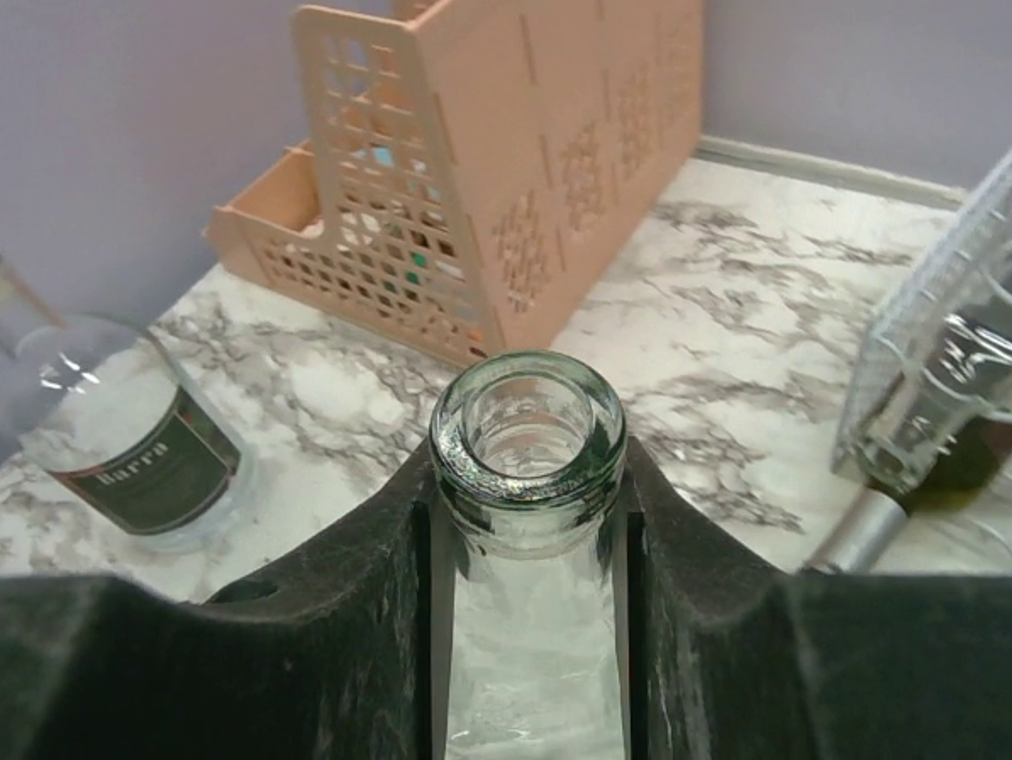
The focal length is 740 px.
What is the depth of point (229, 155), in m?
0.694
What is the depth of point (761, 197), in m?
0.640
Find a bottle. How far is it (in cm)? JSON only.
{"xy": [102, 407], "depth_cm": 39.3}
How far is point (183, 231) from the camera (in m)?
0.672
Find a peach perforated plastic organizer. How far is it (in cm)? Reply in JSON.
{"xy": [502, 106], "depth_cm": 40.4}
